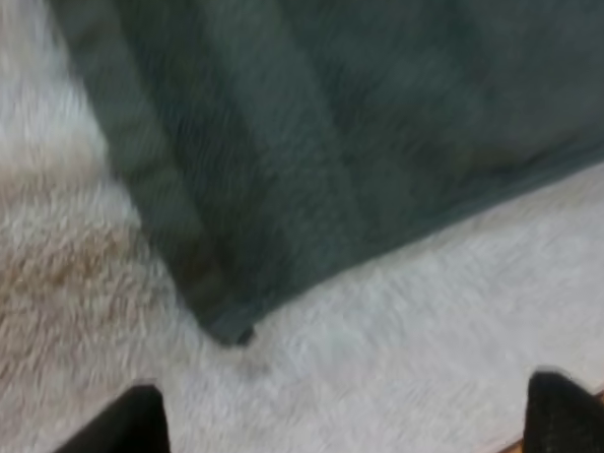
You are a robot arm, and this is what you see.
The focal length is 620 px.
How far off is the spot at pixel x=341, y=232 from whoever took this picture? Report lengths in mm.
236
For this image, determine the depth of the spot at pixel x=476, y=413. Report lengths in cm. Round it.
28
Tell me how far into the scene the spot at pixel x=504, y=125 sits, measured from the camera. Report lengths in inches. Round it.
10
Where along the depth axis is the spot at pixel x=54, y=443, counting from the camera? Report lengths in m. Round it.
0.20
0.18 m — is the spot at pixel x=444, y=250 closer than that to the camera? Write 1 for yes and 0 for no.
0
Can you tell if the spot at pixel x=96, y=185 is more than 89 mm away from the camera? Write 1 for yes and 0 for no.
1
